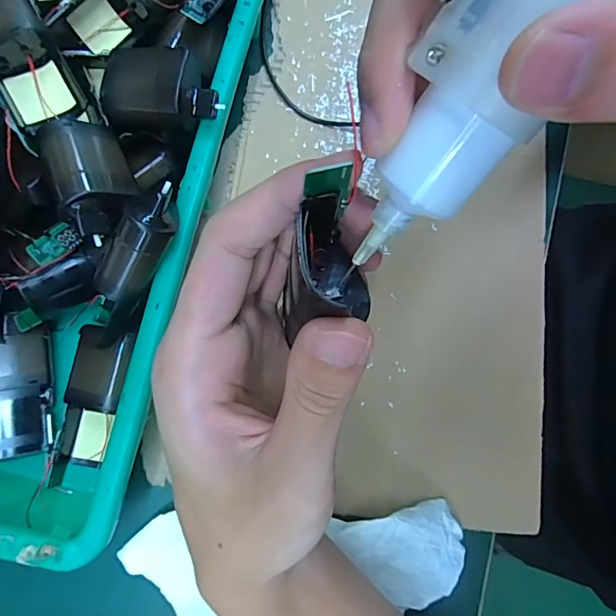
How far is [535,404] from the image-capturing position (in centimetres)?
28.2

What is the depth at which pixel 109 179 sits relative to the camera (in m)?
0.213

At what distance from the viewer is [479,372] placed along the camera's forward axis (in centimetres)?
28.5

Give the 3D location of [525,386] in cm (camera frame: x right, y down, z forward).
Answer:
(12.2, 4.3, 28.1)

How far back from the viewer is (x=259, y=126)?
0.302 meters

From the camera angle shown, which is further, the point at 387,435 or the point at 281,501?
the point at 387,435

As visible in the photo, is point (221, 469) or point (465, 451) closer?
point (221, 469)

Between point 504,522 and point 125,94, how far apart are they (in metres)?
0.303

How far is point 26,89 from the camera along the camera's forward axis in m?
0.211

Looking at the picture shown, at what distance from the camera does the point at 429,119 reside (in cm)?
10.8

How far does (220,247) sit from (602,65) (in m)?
0.096

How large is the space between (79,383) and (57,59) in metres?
0.164

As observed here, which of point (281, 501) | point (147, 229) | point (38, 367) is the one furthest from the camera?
point (38, 367)

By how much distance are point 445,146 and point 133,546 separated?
255 mm

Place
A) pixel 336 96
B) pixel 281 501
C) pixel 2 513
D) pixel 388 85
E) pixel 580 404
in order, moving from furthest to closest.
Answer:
pixel 580 404 → pixel 336 96 → pixel 2 513 → pixel 281 501 → pixel 388 85

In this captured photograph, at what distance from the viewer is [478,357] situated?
0.284 m

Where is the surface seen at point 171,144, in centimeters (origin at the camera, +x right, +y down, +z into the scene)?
(-7.1, -8.5, 24.0)

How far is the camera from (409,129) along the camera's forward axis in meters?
0.111

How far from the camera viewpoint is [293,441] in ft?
0.449

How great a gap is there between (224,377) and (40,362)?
0.168 meters

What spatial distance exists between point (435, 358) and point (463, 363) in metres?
0.016

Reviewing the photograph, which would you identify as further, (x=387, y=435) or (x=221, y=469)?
(x=387, y=435)

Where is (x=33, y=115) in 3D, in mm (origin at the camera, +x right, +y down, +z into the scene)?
(-128, -90, 211)
